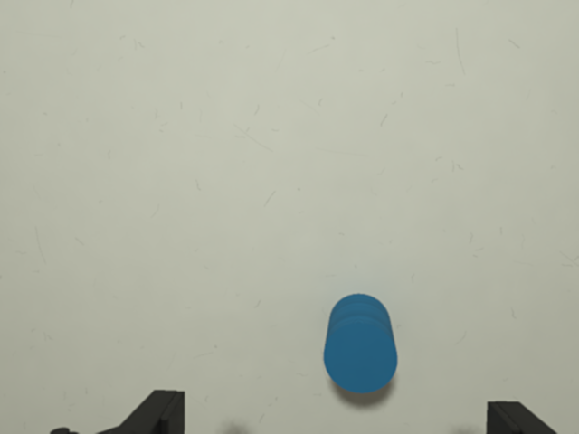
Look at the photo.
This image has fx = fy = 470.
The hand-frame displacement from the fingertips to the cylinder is 1 centimetre right, 1 centimetre up and 5 centimetres forward.
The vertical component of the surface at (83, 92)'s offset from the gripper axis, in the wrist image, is 12 centimetres up.
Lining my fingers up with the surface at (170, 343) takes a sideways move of 8 centimetres left.
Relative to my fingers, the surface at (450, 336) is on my right.
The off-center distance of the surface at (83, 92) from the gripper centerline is 12 centimetres left.
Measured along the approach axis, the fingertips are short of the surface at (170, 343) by 10 centimetres.
